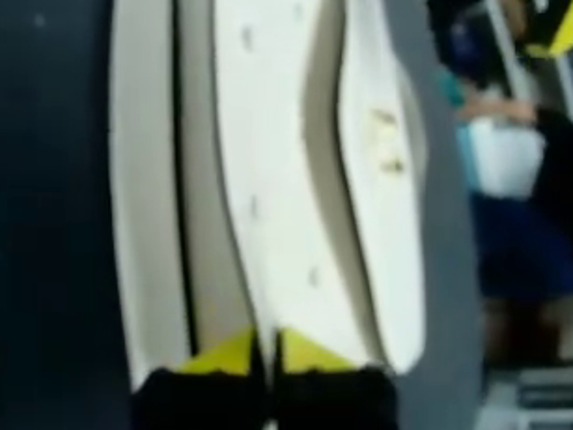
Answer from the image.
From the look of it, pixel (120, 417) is 0.11 meters from the camera.
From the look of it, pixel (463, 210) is 0.43 meters from the camera.
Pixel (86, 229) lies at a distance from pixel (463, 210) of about 0.42 meters.
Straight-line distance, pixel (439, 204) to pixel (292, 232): 0.28 meters.
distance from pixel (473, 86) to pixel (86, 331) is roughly 2.71 meters
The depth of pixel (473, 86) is 2.33 meters.
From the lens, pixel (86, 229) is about 0.11 meters away.
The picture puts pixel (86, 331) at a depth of 0.11 meters.
